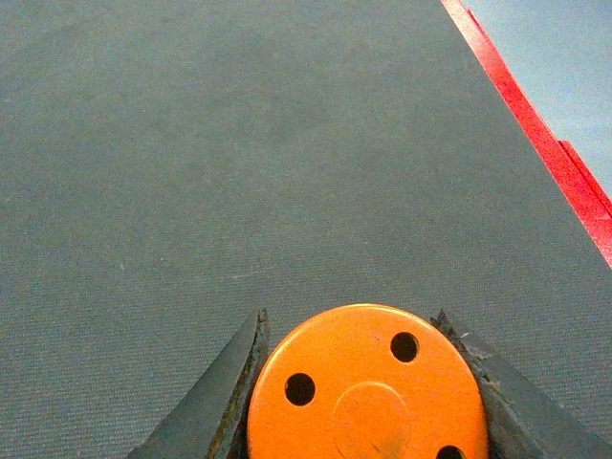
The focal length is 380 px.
**Is pixel 321,285 nearer to the camera than pixel 507,86, or the other way round?**
Pixel 321,285

**Pixel 143,120 is further than pixel 148,305 by how much? Measure in cm. Roughly is fine.**
12 centimetres

**Depth reading at pixel 69,48? Measure in cm. Roughly is fine.**
47 centimetres

**Camera distance of pixel 273,130? Measure in cm. Roughly is fine.**
37 centimetres

**what depth is pixel 104,360 at
Measure in cm. Roughly is fine.**
24 centimetres

**How far off is pixel 69,48 from pixel 104,360? Measure in cm. Roughly is fine.**
42 centimetres

